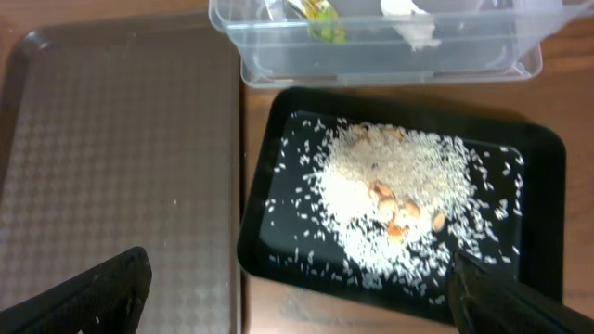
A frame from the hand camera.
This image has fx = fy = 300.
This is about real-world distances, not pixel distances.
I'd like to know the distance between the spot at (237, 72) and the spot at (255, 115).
5.8 centimeters.
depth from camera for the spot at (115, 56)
37.7 centimeters.
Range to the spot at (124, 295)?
8.4 centimeters.
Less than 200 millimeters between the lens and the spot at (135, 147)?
No.
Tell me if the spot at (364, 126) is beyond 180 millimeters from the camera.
Yes.
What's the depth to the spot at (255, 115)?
34.3 centimeters.
